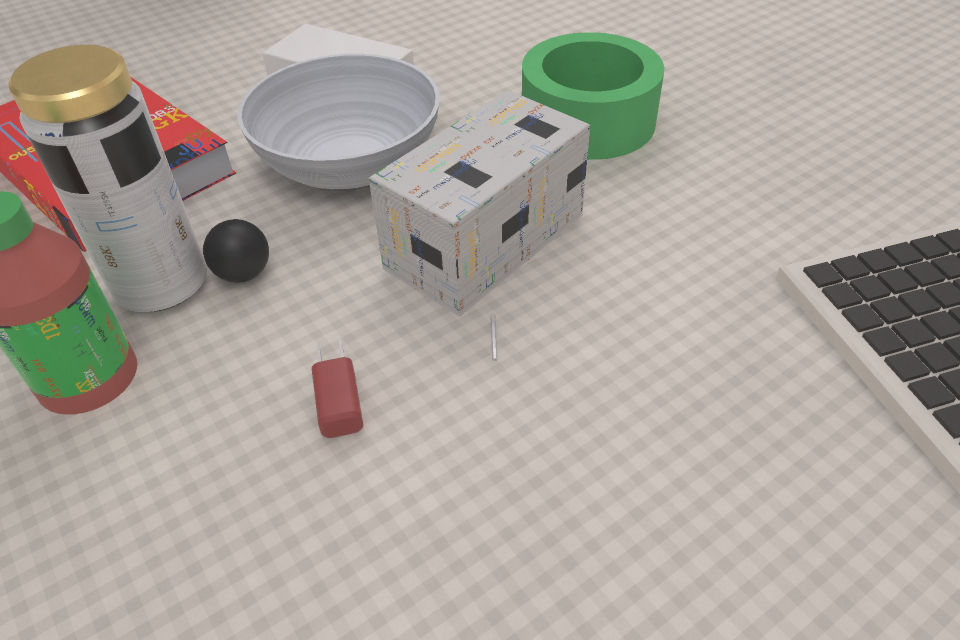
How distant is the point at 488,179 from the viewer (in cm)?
44.5

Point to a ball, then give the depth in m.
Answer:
[236,250], 0.470 m

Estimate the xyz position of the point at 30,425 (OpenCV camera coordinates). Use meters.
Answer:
(-0.245, 0.058, 0.423)

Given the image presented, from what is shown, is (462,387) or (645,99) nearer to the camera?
(462,387)

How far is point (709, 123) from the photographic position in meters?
0.61

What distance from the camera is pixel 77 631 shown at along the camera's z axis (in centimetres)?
34.4

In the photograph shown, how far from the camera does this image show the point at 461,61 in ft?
2.26

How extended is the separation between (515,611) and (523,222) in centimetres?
23.1

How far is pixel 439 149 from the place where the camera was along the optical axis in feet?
1.53

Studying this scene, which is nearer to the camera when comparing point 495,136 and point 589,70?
point 495,136

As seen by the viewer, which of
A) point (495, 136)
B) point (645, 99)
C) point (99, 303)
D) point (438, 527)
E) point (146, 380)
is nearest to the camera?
point (438, 527)

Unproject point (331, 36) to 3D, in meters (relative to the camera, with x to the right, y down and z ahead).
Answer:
(-0.129, -0.247, 0.676)

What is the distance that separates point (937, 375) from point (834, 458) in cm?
7.7

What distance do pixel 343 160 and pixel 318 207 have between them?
58mm

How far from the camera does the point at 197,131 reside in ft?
1.87

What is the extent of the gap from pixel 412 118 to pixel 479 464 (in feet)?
0.99

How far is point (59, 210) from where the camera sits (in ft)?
1.67

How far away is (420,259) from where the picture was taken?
46.3 centimetres
